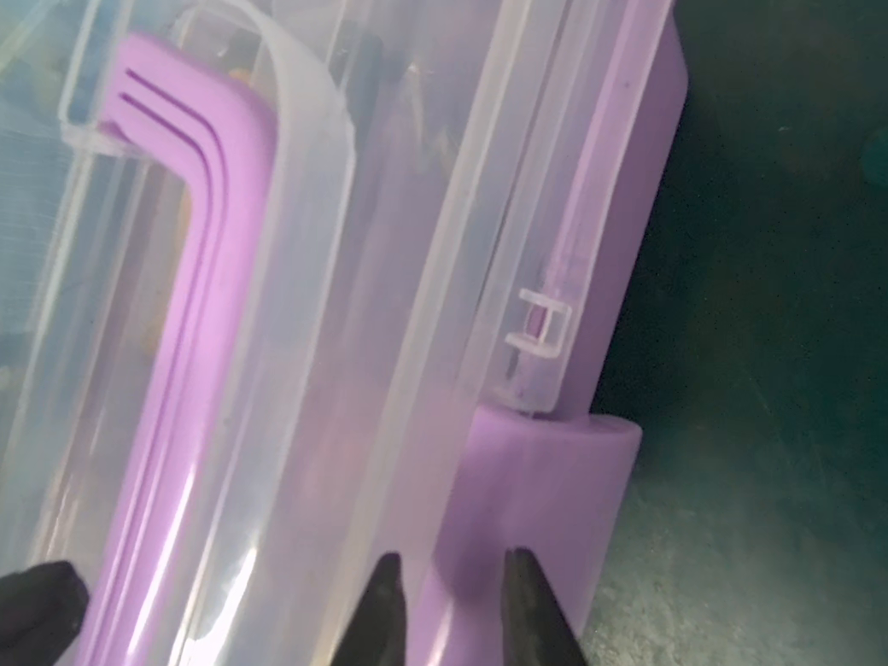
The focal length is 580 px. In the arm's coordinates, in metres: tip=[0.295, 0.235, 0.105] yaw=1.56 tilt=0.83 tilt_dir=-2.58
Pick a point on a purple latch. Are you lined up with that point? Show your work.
Purple latch: at (547, 498)
Where the gripper would land if lowered vertically: (459, 581)
Gap right in the picture ~ 0.011 m
Gap up in the picture ~ 0.012 m
Picture right, in the arm's axes = (cos(yaw), sin(yaw)) = (cos(1.56), sin(1.56)) = (0.011, 1.000)
Picture up, in the arm's axes = (-sin(yaw), cos(yaw)) = (-1.000, 0.011)
Move = gap right * picture right + gap up * picture up = 0.011 * (0.011, 1.000) + 0.012 * (-1.000, 0.011) = (-0.012, 0.011) m
New position = tip + move = (0.295, 0.235) + (-0.012, 0.011) = (0.283, 0.246) m
Distance to move = sqrt((-0.012)**2 + 0.011**2) = 0.016 m
Lined up (within 0.02 m)? 0.016 < 0.02, so yes
